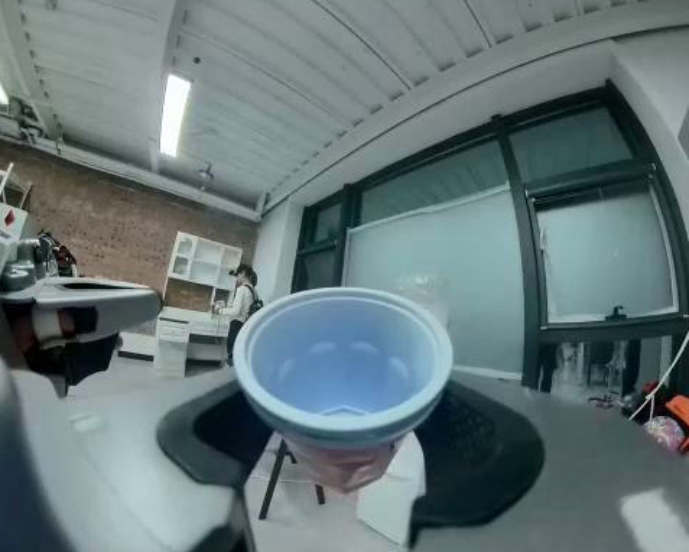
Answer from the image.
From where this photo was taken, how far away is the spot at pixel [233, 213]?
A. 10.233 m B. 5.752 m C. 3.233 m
C.
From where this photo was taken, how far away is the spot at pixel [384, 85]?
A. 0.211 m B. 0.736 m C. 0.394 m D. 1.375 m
D.
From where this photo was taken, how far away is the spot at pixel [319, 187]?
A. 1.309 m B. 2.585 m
B.
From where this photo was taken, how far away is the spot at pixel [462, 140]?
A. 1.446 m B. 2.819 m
A.
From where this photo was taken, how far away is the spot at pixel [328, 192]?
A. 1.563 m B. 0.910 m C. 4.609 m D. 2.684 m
D.
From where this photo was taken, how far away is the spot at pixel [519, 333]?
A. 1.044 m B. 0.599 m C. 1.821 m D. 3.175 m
A.
